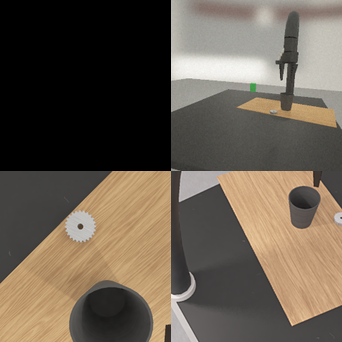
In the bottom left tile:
[request] How far to the side of the end effector does the cup at (110,323) lie? Tell me briefly.
[reply] Looks like 1.1 inches to the right.
[request] To get my fingers lined up with the gear at (78,221), which way and how far do I move sideways? Answer in a sentence.
[reply] It's 0.8 inches to the left.
[request] Tell me whether the gear at (78,221) is above or below the gripper axis in the wrist view, and how far. Answer in a sentence.
[reply] That's 3.3 inches up, gripper frame.
